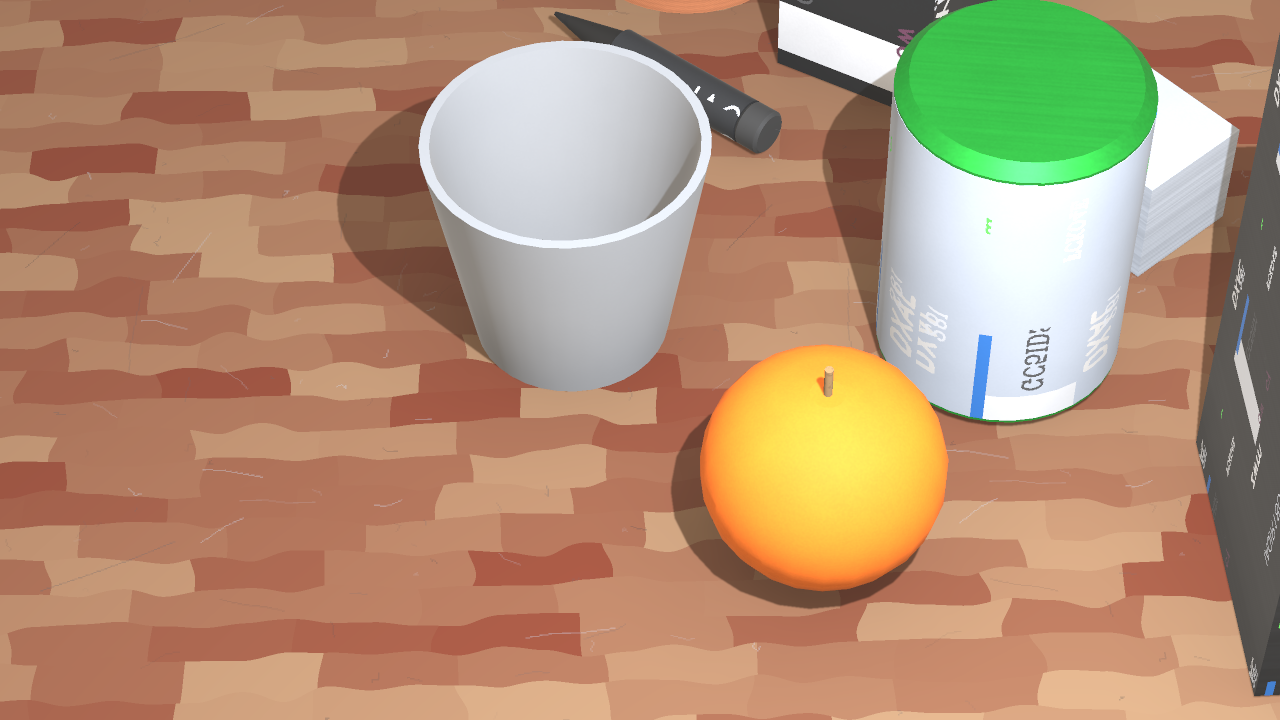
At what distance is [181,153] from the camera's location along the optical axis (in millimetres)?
980

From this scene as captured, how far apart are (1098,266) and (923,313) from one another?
0.177ft

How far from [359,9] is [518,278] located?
198 millimetres

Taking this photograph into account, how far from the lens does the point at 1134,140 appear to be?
82.9 cm

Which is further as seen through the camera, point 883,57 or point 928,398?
point 883,57

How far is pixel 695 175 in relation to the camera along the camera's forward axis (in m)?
0.864

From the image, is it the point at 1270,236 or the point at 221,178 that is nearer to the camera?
the point at 1270,236

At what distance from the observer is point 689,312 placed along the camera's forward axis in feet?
3.060

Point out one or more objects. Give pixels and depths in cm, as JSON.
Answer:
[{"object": "marker", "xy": [712, 91], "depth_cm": 97.6}]

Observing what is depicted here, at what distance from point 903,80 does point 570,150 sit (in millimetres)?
125

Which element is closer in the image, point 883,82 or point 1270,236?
point 1270,236

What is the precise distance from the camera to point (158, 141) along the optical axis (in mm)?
984

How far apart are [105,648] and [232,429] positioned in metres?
0.085

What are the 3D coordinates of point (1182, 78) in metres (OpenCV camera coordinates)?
(0.180, -0.093, 0.999)

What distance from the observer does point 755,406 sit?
830 millimetres

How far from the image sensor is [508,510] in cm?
88.2

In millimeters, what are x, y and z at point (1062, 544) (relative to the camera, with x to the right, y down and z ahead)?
(122, 53, 872)

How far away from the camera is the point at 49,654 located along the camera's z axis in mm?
850
